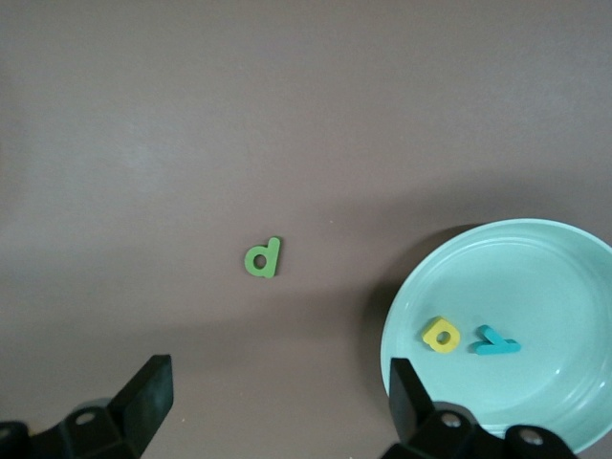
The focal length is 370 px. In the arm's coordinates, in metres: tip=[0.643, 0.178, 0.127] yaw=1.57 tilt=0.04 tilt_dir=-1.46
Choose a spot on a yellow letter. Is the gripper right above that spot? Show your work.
Yellow letter: at (441, 334)
Spot straight below the gripper: (299, 286)
Offset right in the picture ≈ 0.113 m
Offset up in the picture ≈ -0.040 m
Picture right, in the arm's axes = (cos(yaw), sin(yaw)) = (cos(1.57), sin(1.57)) = (0.001, 1.000)
Picture up, in the arm's axes = (-sin(yaw), cos(yaw)) = (-1.000, 0.001)
Move = offset right · picture right + offset up · picture up = 0.113 · (0.001, 1.000) + (-0.040) · (-1.000, 0.001) = (0.040, 0.113) m
Target = tip + move = (0.643, 0.178) + (0.040, 0.113) = (0.683, 0.291) m
Length of the move = √(0.040² + 0.113²) = 0.120 m
Lined up (within 0.02 m)? 0.120 ≥ 0.02, so no
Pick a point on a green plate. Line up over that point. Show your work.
Green plate: at (535, 286)
Spot straight below the gripper: (299, 286)
Offset right in the picture ≈ 0.185 m
Offset up in the picture ≈ -0.001 m
Picture right, in the arm's axes = (cos(yaw), sin(yaw)) = (cos(1.57), sin(1.57)) = (0.001, 1.000)
Picture up, in the arm's axes = (-sin(yaw), cos(yaw)) = (-1.000, 0.001)
Move = offset right · picture right + offset up · picture up = 0.185 · (0.001, 1.000) + (-0.001) · (-1.000, 0.001) = (0.001, 0.185) m
Target = tip + move = (0.643, 0.178) + (0.001, 0.185) = (0.644, 0.363) m
Length of the move = √(0.001² + 0.185²) = 0.185 m
Lined up before moving (within 0.02 m)? 0.185 ≥ 0.02, so no
